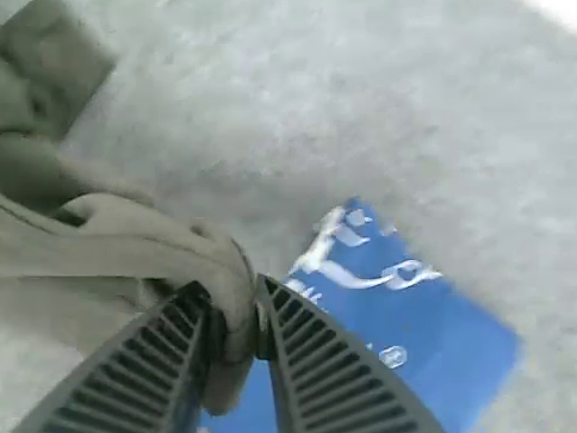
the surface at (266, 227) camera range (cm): 34.7
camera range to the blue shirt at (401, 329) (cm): 33.5
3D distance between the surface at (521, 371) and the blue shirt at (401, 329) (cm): 12.9
